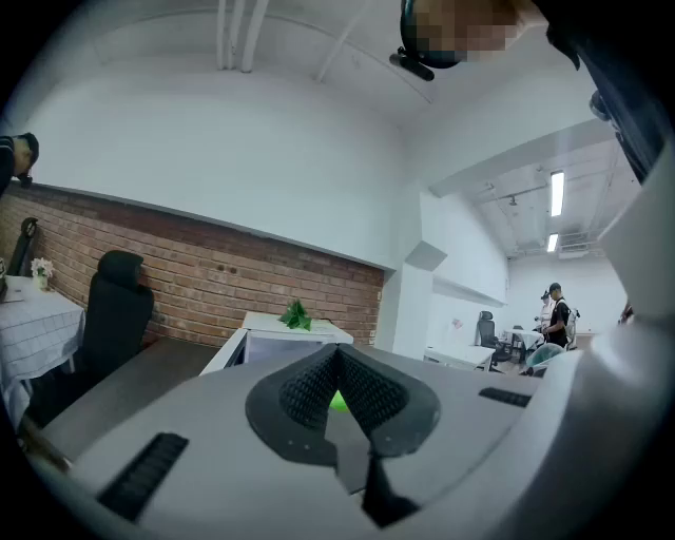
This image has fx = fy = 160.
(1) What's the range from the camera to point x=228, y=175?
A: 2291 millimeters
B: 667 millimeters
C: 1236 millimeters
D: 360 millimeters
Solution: B
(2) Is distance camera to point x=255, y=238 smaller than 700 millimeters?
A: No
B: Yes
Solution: A
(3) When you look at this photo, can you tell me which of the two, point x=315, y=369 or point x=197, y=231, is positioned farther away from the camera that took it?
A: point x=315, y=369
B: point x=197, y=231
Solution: B
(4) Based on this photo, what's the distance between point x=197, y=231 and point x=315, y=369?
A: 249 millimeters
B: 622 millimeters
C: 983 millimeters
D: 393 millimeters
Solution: C
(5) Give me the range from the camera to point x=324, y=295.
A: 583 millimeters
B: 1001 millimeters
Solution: B
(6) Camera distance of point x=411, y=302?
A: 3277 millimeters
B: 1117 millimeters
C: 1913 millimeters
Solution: B
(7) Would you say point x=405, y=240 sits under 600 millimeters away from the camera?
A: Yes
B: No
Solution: B
